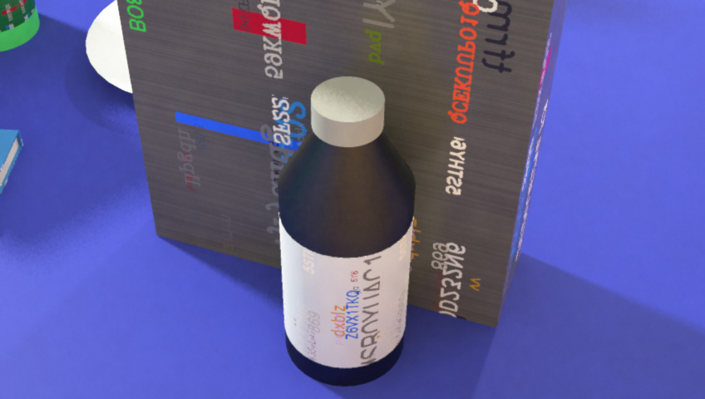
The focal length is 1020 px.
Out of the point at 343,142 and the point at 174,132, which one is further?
the point at 174,132

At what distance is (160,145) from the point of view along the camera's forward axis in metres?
0.519

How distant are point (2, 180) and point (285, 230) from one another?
0.235 meters

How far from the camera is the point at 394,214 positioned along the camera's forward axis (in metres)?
0.430

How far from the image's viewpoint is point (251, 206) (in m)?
0.527

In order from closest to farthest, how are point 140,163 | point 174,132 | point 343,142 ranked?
point 343,142, point 174,132, point 140,163

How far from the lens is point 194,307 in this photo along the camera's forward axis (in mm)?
533

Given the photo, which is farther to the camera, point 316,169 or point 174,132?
point 174,132

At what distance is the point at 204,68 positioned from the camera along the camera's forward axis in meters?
0.474

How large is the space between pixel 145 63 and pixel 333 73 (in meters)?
0.097

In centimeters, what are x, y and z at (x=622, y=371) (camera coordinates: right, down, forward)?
(13.4, 8.6, 50.7)

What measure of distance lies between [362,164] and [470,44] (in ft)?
0.215

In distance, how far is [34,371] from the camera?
502 millimetres

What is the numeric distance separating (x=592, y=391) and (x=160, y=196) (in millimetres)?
244

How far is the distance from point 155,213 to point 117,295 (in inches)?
1.97

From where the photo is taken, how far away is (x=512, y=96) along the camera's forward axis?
1.394 ft

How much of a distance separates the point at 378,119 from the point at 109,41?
1.093 ft

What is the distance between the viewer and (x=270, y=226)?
532 millimetres

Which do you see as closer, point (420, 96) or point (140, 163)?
point (420, 96)

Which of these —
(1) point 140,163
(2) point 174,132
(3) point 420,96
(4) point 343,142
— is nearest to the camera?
(4) point 343,142

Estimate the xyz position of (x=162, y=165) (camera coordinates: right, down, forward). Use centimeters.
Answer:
(-9.9, -1.7, 52.9)

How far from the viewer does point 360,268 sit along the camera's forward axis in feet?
1.444

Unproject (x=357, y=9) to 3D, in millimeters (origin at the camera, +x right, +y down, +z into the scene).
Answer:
(2, -79, 422)
